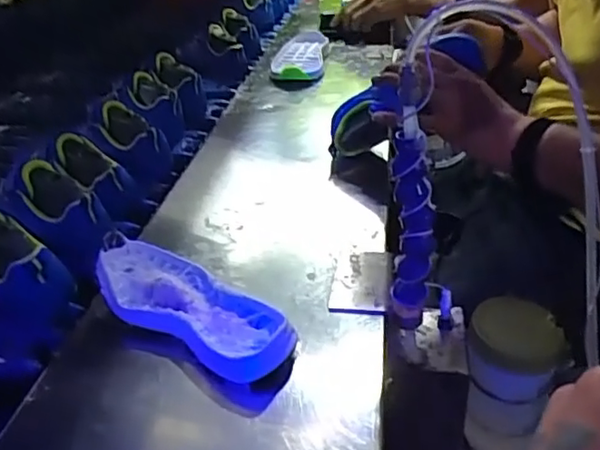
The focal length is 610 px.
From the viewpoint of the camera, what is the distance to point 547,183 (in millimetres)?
617

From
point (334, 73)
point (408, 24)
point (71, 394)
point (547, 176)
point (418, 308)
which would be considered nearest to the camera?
point (71, 394)

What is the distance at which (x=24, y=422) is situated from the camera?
40.0cm

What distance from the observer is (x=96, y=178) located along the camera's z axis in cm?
66.8

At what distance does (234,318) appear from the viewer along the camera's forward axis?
0.451 metres

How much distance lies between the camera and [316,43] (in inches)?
45.13

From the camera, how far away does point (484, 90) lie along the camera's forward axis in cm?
65.8

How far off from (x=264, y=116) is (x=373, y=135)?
0.807 feet

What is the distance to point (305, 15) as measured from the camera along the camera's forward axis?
4.812 ft

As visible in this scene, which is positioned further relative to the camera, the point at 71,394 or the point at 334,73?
the point at 334,73

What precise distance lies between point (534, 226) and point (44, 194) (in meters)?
0.504

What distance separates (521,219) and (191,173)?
14.57 inches

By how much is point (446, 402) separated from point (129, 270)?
11.49 inches

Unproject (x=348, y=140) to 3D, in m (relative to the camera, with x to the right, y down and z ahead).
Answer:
(0.055, -0.097, 0.692)

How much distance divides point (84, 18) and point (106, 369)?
127.4 centimetres

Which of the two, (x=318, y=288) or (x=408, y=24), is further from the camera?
(x=408, y=24)

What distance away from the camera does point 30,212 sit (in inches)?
23.54

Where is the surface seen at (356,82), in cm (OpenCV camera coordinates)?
(9.3, -23.7, 100.7)

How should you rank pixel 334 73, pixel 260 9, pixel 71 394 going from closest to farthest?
pixel 71 394
pixel 334 73
pixel 260 9

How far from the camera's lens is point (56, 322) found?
20.52 inches

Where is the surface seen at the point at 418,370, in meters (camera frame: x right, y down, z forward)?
(0.099, 0.121, 0.503)

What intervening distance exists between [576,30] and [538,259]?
26.8 centimetres

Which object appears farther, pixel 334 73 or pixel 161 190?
pixel 334 73
